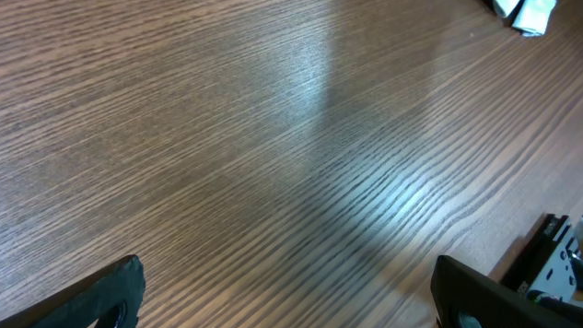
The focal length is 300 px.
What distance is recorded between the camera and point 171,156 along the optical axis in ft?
0.575

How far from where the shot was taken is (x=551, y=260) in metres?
0.328

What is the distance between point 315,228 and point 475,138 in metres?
0.212

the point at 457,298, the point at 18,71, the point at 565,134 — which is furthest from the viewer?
the point at 565,134

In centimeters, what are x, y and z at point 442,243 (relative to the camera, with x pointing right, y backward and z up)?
(14.5, -28.6, -7.7)

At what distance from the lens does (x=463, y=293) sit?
0.259 feet

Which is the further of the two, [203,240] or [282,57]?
[282,57]

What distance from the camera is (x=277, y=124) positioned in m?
0.207

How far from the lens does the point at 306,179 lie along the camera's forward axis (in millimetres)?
217

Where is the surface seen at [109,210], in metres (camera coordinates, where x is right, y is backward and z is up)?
(-0.099, -0.160, -0.025)

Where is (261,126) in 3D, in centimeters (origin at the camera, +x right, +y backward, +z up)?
(-2.0, -20.1, 2.5)

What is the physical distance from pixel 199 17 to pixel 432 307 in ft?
1.013

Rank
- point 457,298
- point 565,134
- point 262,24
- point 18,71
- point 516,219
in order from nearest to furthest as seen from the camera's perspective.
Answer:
point 457,298 → point 18,71 → point 262,24 → point 516,219 → point 565,134

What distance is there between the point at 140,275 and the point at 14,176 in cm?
10.2

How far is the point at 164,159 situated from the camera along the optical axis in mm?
173

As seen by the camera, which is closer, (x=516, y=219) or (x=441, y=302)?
(x=441, y=302)

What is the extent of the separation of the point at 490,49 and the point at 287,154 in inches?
10.95

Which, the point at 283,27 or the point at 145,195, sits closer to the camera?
the point at 145,195

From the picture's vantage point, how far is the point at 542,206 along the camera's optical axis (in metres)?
0.375

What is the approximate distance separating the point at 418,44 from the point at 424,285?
22.1 cm

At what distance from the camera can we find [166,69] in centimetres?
17.4

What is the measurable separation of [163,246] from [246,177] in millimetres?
64

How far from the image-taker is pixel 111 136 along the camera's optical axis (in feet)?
0.529
